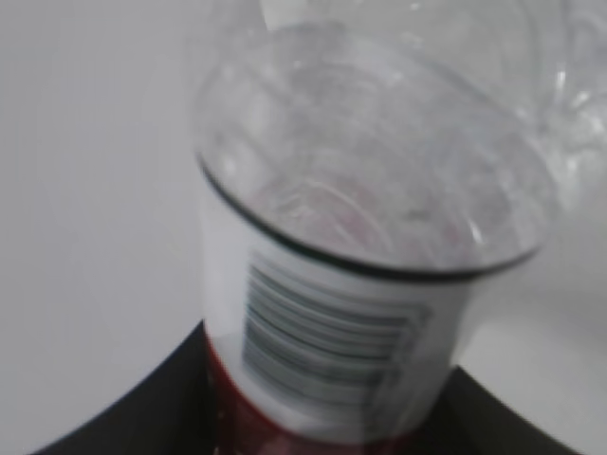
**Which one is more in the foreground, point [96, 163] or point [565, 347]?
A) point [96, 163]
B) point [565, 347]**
B)

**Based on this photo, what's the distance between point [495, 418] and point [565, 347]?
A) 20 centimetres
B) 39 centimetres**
A)

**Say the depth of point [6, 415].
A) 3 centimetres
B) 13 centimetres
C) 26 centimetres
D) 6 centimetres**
C)

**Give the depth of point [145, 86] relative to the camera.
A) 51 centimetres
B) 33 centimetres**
B)

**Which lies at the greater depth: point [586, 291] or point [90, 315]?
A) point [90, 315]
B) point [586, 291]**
A)

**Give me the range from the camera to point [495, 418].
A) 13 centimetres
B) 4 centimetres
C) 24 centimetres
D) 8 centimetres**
D)

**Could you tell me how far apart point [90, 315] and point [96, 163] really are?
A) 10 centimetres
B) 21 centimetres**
A)

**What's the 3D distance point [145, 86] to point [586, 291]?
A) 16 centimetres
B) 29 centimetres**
B)

